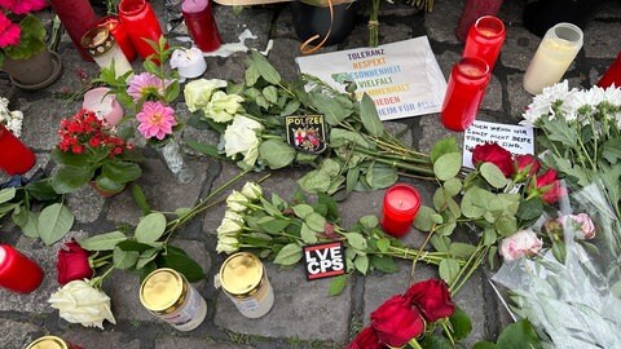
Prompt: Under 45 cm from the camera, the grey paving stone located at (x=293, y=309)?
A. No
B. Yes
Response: A

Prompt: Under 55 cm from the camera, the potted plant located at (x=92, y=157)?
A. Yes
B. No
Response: B

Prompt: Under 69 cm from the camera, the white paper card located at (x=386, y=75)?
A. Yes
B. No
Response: B

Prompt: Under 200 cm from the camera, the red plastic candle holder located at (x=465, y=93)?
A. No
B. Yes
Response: B

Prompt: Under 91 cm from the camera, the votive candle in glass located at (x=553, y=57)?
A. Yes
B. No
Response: B

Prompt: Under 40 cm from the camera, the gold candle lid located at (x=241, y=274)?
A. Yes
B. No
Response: B

